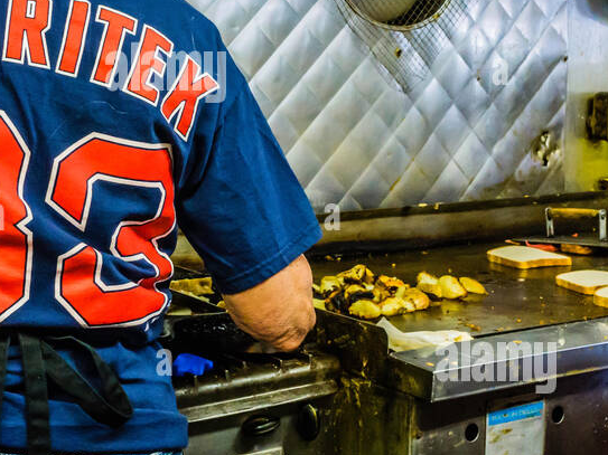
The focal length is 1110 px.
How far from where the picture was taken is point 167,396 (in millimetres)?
1403

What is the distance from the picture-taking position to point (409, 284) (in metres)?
2.57

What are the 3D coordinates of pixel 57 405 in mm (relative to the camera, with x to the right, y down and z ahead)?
(-283, 205, 1274)

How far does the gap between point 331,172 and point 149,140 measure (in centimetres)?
169

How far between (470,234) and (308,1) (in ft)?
2.55

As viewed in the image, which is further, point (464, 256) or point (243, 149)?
point (464, 256)

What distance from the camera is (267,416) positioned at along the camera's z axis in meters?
1.93

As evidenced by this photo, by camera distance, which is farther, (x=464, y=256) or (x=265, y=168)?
(x=464, y=256)

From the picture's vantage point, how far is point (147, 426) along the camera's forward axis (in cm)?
135

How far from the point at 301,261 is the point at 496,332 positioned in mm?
690

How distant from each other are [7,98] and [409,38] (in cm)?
201

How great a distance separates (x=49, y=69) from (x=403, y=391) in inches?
38.1

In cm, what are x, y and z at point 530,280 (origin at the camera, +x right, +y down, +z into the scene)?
(52, 12, 270)

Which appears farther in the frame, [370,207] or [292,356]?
[370,207]

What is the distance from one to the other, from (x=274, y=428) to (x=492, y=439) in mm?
408

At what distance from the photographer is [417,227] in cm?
299

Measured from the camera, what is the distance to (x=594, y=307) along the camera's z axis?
2.42 meters

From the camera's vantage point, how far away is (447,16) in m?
3.17

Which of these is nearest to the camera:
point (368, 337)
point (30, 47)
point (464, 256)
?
point (30, 47)

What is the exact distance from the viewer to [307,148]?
9.57ft

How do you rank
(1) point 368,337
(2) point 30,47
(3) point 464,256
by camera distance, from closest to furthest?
(2) point 30,47
(1) point 368,337
(3) point 464,256

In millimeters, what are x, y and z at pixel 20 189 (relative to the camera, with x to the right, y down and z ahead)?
(-320, -42, 1232)

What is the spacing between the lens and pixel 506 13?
3.34 m
